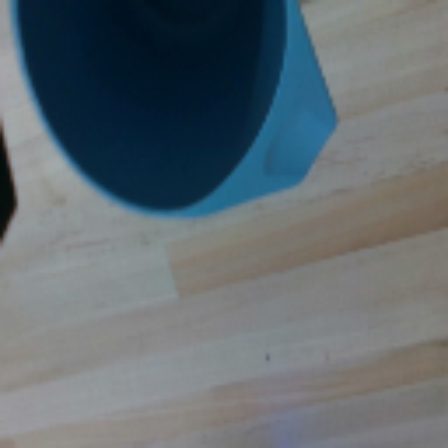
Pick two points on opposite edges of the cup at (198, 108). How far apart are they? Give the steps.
Actual size ≈ 9.0 cm
Edges: (40, 108), (330, 108)
Size in pixels = 330 - 40 = 290 px
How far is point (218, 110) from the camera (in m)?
0.17
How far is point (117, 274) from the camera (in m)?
0.28
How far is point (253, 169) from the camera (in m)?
0.14
